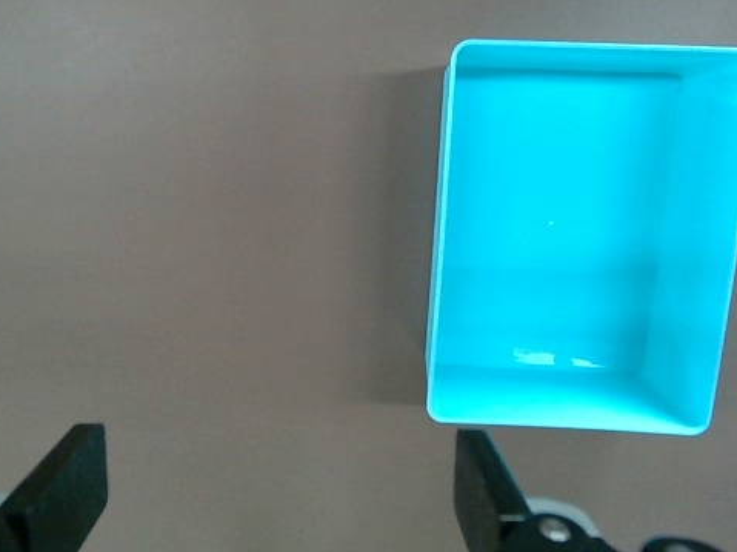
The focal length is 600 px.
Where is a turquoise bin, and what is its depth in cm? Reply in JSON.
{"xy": [596, 162], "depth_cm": 56.8}
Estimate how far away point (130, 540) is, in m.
0.67
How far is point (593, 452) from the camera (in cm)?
62.0
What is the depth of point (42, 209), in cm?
60.0
